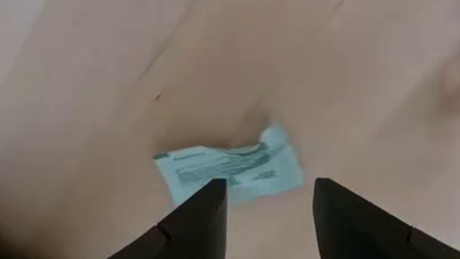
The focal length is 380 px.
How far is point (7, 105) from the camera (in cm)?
16.3
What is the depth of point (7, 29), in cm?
15.4
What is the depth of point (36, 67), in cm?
15.9
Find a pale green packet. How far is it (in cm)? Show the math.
Location: (260, 171)
Edge pixels: (168, 186), (295, 154)
Apparent span = sqrt((295 - 168)^2 + (186 - 154)^2) = 131 px
Real span ≈ 5.9 cm
Depth = focal length * real span / apparent span = 380 * 5.9 / 131 = 17.1 cm
